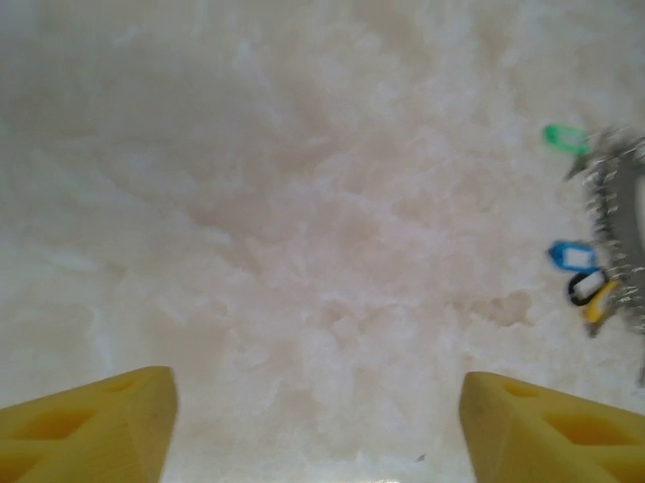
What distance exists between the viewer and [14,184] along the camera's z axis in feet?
0.599

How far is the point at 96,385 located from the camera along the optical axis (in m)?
0.080

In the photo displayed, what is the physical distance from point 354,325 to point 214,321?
8.4 centimetres

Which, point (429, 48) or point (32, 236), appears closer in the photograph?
point (32, 236)

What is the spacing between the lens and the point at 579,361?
31.6cm

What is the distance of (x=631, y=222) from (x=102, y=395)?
1.450ft

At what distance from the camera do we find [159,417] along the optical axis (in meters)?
0.086

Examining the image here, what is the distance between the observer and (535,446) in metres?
0.064

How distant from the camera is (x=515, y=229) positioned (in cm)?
30.4

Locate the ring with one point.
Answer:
(620, 211)

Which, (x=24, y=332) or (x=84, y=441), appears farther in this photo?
(x=24, y=332)

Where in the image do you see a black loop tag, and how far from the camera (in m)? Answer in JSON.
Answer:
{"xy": [585, 287], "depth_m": 0.328}

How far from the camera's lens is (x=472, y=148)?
11.64 inches

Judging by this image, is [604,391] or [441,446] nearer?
[441,446]

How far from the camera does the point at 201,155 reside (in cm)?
21.7

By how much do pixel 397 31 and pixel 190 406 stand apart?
27.6 cm

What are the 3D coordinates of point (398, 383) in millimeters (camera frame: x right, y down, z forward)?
(52, 88, 249)

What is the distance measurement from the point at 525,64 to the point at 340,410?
1.025 feet

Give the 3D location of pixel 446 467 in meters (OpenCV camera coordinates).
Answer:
(0.086, 0.145, 0.256)
